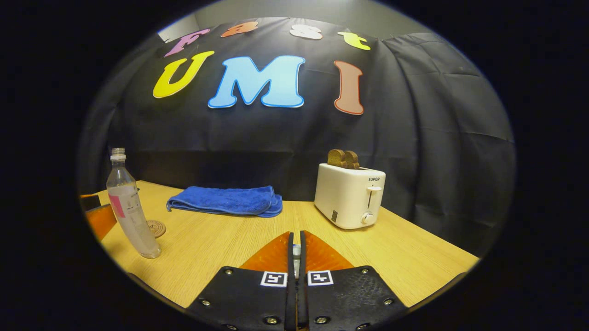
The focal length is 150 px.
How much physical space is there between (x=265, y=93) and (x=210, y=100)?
20.9 centimetres

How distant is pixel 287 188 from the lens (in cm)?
52.6

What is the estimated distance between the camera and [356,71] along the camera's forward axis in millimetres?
500

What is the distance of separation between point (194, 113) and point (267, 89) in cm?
29.2

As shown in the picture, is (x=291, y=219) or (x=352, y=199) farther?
(x=291, y=219)

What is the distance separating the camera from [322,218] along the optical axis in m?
0.403

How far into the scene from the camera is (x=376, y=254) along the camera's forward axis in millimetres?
213

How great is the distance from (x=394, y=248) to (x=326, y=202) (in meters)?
0.232

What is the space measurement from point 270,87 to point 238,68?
0.589ft

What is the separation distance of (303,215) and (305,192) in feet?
0.446

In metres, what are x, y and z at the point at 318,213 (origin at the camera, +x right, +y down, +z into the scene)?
(0.072, 0.157, 0.437)

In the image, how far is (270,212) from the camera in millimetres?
398

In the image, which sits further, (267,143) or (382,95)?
(382,95)

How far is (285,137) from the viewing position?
1.618ft

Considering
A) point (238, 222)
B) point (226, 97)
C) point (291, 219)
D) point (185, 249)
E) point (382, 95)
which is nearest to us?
point (185, 249)

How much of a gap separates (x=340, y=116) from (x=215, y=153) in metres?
0.494

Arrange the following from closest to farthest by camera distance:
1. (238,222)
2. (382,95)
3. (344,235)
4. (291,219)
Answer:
(344,235) → (238,222) → (291,219) → (382,95)

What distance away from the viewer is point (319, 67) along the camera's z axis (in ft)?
1.541

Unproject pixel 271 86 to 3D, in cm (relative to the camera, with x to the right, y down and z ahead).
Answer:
(-8.8, -34.3, 45.2)

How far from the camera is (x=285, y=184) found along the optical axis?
52.3 centimetres

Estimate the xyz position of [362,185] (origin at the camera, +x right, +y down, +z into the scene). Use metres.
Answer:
(0.148, 0.042, 0.298)

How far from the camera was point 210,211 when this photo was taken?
354mm

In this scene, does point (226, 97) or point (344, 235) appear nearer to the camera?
point (344, 235)
